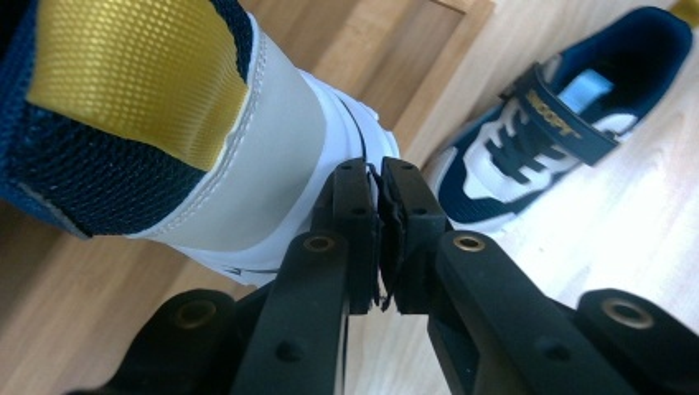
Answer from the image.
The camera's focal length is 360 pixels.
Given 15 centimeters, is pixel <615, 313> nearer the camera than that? Yes
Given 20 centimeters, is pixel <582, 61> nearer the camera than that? No
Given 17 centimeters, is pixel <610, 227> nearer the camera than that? No
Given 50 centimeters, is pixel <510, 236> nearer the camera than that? Yes
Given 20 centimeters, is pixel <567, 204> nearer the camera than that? No
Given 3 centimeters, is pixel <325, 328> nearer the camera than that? No
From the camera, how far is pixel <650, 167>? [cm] 30.2
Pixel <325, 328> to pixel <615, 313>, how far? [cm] 5.0
